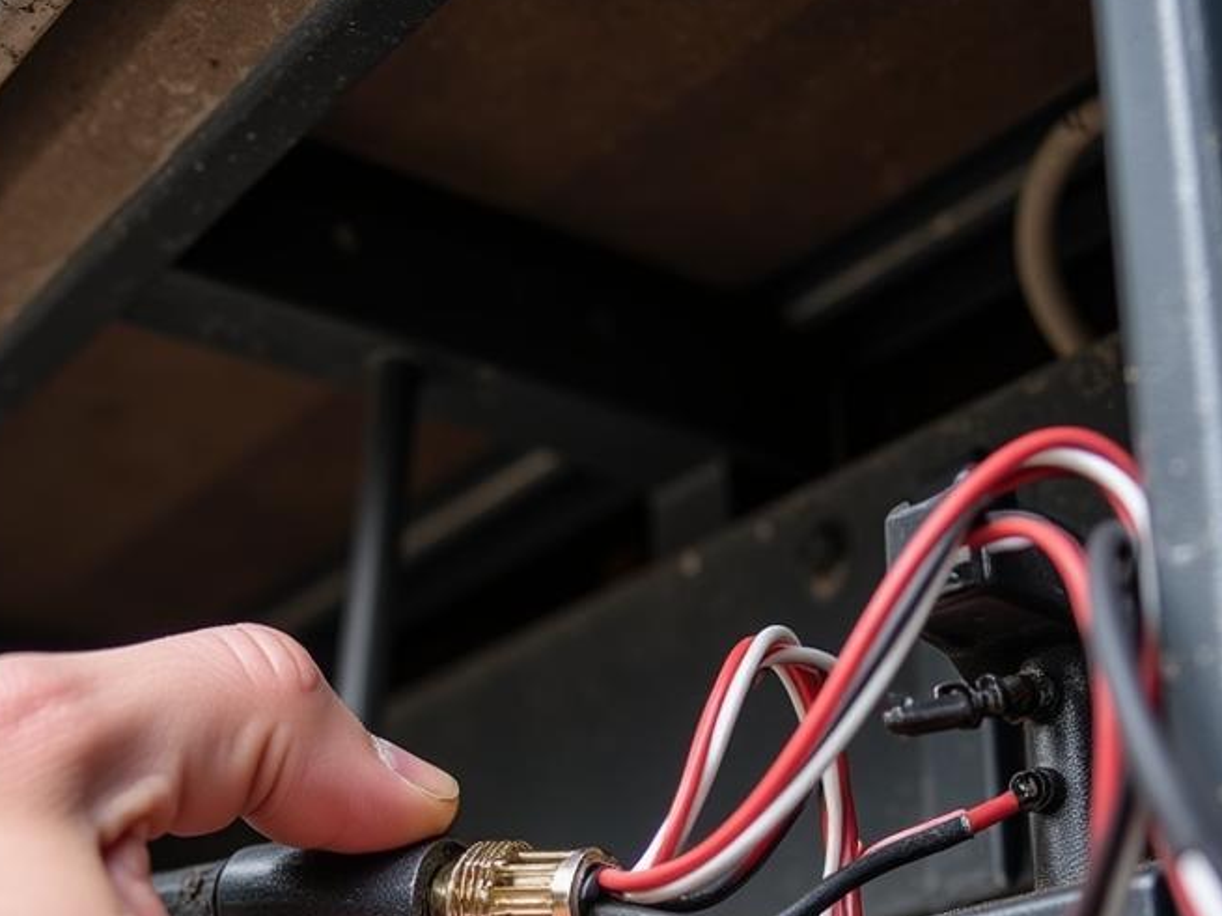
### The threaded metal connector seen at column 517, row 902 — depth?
72.7 centimeters

